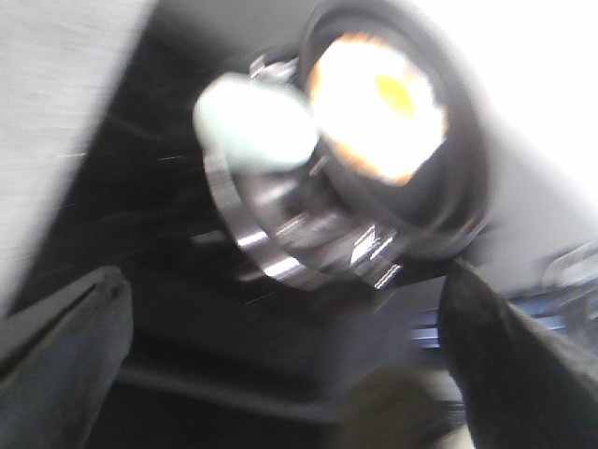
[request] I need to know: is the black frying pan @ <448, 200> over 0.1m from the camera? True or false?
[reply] True.
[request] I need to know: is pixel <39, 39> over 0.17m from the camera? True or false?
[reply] True.
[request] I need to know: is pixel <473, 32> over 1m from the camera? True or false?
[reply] False.
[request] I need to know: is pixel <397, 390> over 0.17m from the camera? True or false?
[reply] True.
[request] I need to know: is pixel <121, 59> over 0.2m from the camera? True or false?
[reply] True.
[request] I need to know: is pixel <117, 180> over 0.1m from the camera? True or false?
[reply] True.
